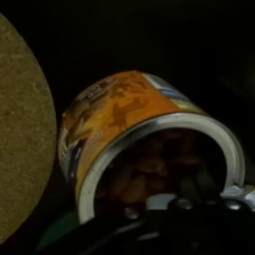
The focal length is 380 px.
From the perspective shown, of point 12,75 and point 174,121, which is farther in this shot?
point 12,75

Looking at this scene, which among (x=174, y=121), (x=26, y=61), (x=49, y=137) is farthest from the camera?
(x=49, y=137)

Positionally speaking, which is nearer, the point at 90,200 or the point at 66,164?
the point at 90,200

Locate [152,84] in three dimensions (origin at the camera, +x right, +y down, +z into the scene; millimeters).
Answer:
(12, -21, 190)

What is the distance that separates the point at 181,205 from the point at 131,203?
6.8 centimetres

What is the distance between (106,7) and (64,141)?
70 millimetres

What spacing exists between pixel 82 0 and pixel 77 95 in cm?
4.7

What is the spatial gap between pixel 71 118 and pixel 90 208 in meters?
0.05

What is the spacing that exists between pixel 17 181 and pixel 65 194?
0.117ft

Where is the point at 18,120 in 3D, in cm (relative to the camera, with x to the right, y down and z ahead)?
(-5.5, -0.3, 19.2)

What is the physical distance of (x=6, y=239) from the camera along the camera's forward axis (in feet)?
0.76

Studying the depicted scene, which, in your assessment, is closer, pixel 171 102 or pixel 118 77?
pixel 171 102

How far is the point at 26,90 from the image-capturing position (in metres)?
0.19

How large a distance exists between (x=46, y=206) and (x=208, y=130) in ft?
0.38

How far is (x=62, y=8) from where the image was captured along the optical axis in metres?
0.18

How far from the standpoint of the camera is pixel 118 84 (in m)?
0.19

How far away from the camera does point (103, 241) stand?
0.341 feet

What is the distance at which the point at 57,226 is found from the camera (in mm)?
237

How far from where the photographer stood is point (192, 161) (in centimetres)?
19.1

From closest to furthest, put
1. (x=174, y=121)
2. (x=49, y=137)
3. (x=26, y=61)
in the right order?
(x=174, y=121)
(x=26, y=61)
(x=49, y=137)

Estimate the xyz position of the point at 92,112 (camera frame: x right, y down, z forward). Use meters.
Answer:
(-0.016, -0.007, 0.181)

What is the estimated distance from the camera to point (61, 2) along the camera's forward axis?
184 millimetres

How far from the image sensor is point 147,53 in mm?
211
